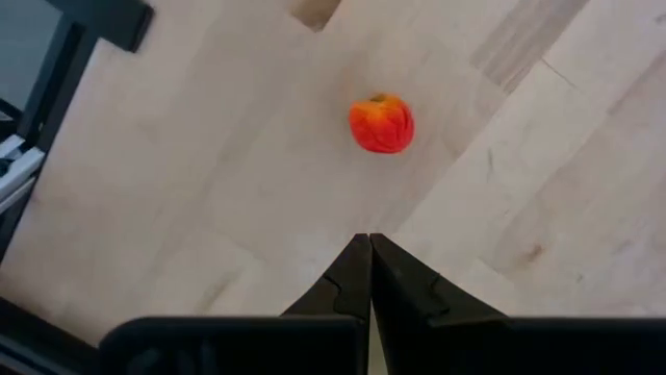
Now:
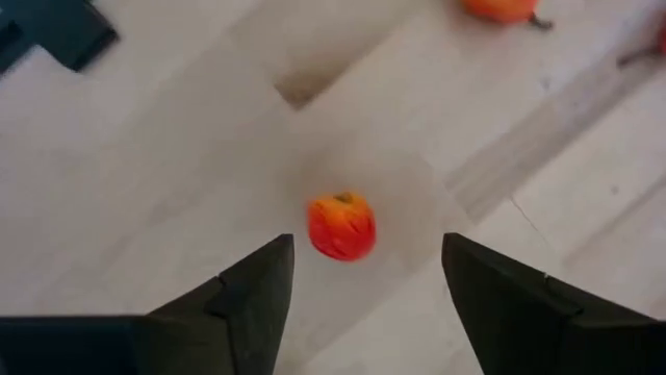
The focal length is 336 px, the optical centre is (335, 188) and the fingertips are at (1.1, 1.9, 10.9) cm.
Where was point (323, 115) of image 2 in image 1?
[341, 28]
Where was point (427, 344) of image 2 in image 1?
[484, 215]
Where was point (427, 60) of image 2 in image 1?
out of view
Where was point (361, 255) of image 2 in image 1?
[405, 145]
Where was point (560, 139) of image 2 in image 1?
out of view
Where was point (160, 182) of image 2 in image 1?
[223, 126]
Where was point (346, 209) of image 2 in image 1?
[381, 106]
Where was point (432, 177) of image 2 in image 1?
[457, 60]
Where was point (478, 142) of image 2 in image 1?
[497, 11]
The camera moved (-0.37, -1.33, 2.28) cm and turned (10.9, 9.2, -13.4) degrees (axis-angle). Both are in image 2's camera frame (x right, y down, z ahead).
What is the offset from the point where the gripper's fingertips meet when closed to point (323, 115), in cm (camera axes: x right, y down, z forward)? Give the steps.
In image 1: (341, 28)
Lens distortion: small
With the camera's turn undone = (341, 28) rotated by (-10.9, -9.2, 13.4) degrees = (316, 99)
Disparity in y = 99 - 115 = -16 px
Pixels from centre = 99 - 188 = -89 px
Depth = (focal length * move down - pixels from centre * move ahead) / disparity = (336 * (-1.33) - (-89) * 2.28) / (-16) = (-446.88 - (-202.92)) / (-16) = -243.96 / (-16) = 15.2 cm
Right of the camera = (x - centre x) * depth / focal length = (323 - 335) * 15.2 / 336 = -0.5 cm
Down from the camera = (y - centre y) * depth / focal length = (115 - 188) * 15.2 / 336 = -3.3 cm
Offset = (right, down, depth) - fingertips = (-0.5, -3.3, 15.2) - (1.1, 1.9, 10.9) = (-1.6, -5.2, 4.3) cm
Between the fingers? no
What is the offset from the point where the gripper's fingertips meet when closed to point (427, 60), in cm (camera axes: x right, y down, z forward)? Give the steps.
In image 1: out of view, so can't triangulate
Depth by eye ≈ 15.2 cm
Right of the camera = (x - centre x) * depth / focal length = (427 - 335) * 15.2 / 336 = 4.2 cm
Down from the camera = (y - centre y) * depth / focal length = (60 - 188) * 15.2 / 336 = -5.8 cm
Offset = (right, down, depth) - fingertips = (4.2, -5.8, 15.2) - (1.1, 1.9, 10.9) = (3.1, -7.7, 4.3) cm
Between the fingers? no
